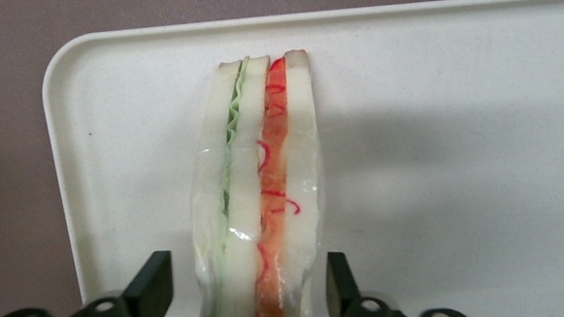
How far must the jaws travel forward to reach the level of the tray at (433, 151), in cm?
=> 4.8 centimetres
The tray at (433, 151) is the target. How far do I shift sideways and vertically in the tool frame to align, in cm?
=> right by 9.7 centimetres, up by 4.2 centimetres
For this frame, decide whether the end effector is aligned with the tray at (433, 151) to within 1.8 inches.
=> no
